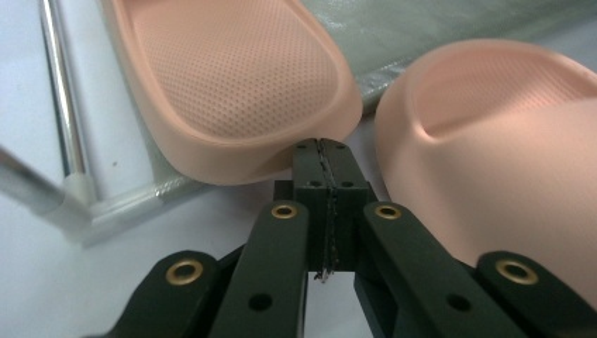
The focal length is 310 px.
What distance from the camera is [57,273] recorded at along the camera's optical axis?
11.5 cm

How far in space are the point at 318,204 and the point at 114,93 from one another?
0.142m

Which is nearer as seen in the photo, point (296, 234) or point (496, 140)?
point (296, 234)

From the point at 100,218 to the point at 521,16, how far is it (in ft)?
0.882

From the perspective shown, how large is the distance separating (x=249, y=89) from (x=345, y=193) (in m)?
0.066

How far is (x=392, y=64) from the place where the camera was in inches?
6.90

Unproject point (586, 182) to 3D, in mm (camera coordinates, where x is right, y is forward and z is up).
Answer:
(68, 71, -3)

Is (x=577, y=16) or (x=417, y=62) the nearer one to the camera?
(x=417, y=62)

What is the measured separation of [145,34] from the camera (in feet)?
0.472

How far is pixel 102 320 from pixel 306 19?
151mm

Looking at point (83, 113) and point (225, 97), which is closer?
point (225, 97)

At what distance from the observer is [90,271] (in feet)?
0.379

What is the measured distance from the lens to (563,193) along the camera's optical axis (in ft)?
0.240

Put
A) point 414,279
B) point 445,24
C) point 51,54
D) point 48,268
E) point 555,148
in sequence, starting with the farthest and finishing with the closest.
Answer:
point 445,24 → point 51,54 → point 48,268 → point 555,148 → point 414,279

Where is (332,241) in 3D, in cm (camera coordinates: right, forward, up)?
(1.0, 8.2, -2.0)

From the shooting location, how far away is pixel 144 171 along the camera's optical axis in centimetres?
13.7

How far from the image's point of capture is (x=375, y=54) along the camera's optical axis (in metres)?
0.180

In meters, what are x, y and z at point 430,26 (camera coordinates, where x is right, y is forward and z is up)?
(0.086, 0.195, 0.092)

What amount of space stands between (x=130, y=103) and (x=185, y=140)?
0.245 feet

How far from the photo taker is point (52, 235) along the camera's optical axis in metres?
0.123

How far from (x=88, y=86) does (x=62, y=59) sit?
1.06 inches

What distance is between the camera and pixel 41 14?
0.198m

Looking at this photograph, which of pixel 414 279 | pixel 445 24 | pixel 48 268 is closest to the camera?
pixel 414 279
